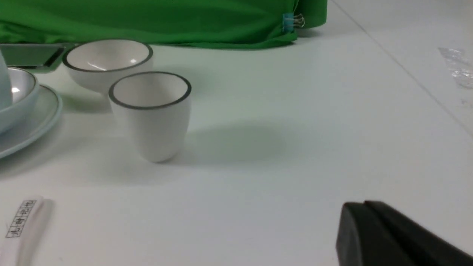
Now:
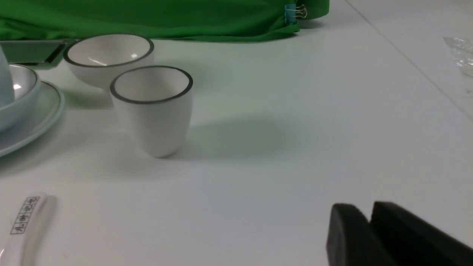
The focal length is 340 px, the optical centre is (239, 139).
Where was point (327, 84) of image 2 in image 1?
[324, 92]
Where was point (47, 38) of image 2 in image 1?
[46, 42]
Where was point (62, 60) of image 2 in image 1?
[61, 64]
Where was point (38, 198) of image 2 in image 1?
[35, 201]
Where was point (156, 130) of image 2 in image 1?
[154, 135]
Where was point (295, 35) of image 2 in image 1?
[293, 43]
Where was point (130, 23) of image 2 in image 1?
[129, 28]
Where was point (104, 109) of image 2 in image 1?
[102, 113]
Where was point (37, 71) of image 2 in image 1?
[35, 74]
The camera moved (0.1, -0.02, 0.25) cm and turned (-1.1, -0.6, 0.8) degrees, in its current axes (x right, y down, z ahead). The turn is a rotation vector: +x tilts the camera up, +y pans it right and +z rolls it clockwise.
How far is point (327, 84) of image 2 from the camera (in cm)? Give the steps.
In image 1: (324, 92)
Lens distortion: small
Without the rotation = (324, 92) rotated by (1.1, 0.6, -0.8) degrees = (327, 84)
Disparity in x = 327 - 327 = 0 px, too small to triangulate
Depth by eye ≈ 50.6 cm
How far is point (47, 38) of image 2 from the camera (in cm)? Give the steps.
In image 1: (46, 42)
Lens distortion: small
Without the rotation = (46, 42) rotated by (1.1, 0.6, -0.8) degrees = (48, 38)
Disparity in x = 48 - 47 = 1 px, too small to triangulate
Depth by eye ≈ 60.8 cm
